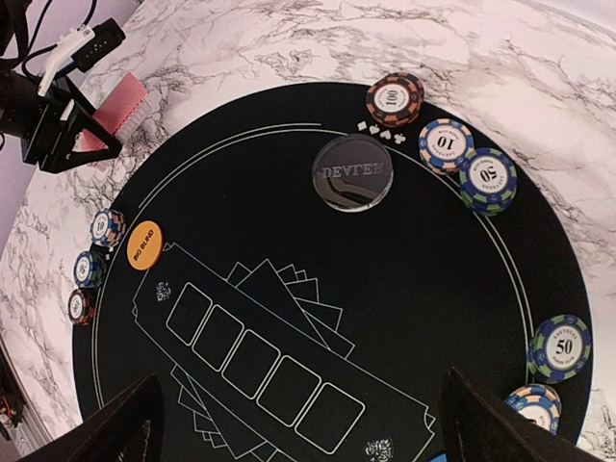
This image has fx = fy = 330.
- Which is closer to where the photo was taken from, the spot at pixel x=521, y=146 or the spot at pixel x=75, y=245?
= spot at pixel x=521, y=146
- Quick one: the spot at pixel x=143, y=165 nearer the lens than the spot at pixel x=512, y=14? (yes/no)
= No
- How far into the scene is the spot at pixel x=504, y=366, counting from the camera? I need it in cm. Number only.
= 17.2
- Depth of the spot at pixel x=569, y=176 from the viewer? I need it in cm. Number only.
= 18.7
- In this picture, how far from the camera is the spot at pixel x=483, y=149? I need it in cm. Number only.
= 19.7
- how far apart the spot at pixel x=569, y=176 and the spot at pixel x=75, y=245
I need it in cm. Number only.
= 51.4
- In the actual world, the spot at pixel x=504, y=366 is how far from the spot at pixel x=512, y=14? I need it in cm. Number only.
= 31.6
